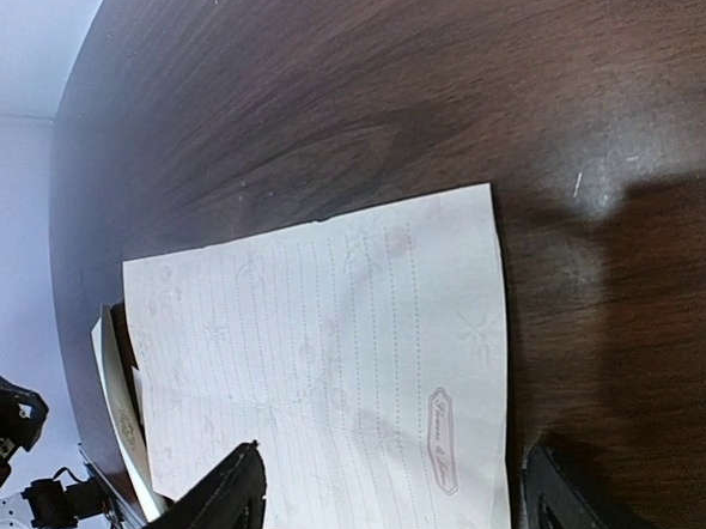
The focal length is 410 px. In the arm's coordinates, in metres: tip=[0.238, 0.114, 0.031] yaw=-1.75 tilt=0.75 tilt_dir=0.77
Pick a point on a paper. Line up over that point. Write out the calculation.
Paper: pixel (341, 341)
Spot straight below the gripper: (437, 441)
Offset right in the image ≈ -0.036 m
Offset up in the image ≈ 0.026 m
Image right, in the arm's axes = (cos(yaw), sin(yaw)) = (cos(-1.75), sin(-1.75)) = (-0.178, -0.984)
Image up, in the arm's axes = (-sin(yaw), cos(yaw)) = (0.984, -0.178)
Move = offset right × image right + offset up × image up = -0.036 × (-0.178, -0.984) + 0.026 × (0.984, -0.178) = (0.032, 0.031) m
Target = tip + move = (0.238, 0.114) + (0.032, 0.031) = (0.270, 0.145) m
Distance to move = √(0.032² + 0.031²) = 0.045 m
Lined up before moving (within 0.02 m)? 0.045 ≥ 0.02, so no
